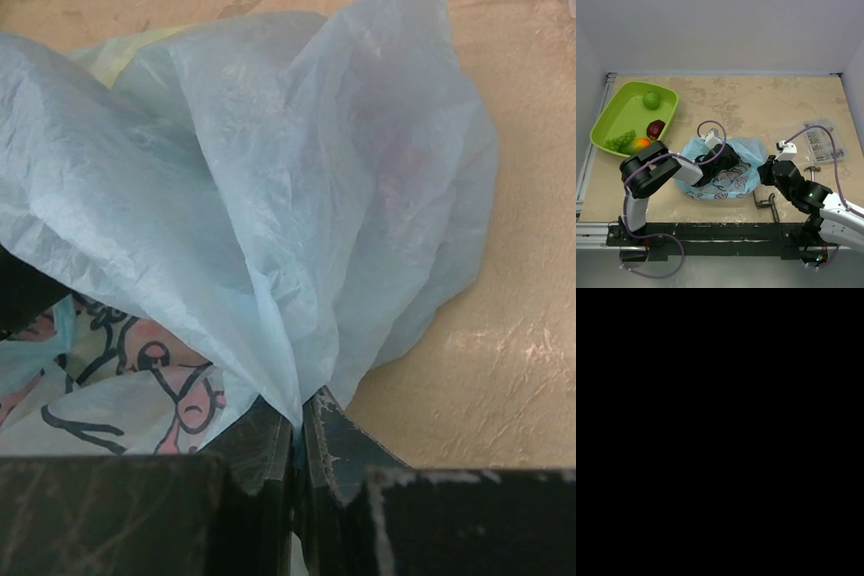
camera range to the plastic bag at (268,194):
0.134m
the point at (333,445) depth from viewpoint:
0.087m
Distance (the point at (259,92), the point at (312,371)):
0.078m
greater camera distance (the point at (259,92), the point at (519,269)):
the point at (519,269)
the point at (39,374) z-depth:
0.283m
